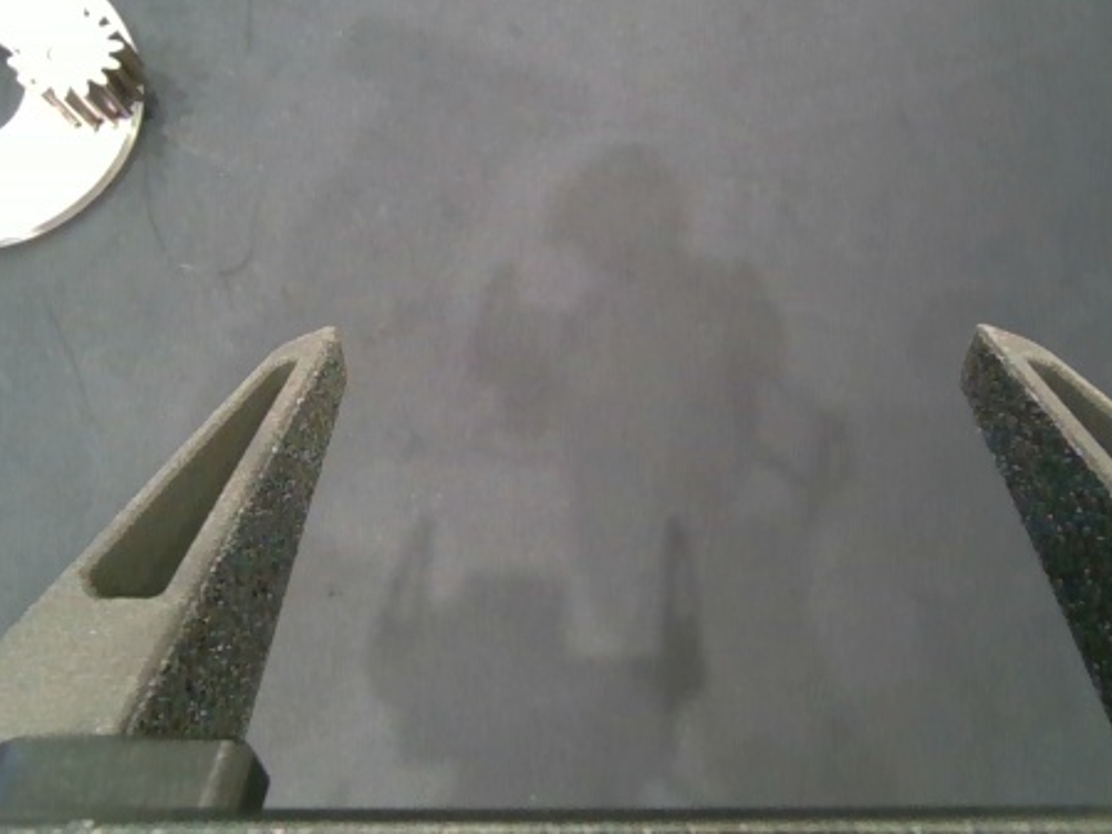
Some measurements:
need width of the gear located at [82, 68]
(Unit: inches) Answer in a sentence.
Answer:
From the image, the width of the gear located at [82, 68] is estimated at 1.5 inches.
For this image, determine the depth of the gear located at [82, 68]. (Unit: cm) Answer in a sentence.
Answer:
The estimated depth of the gear located at [82, 68] from the camera is 31.1 centimeters.
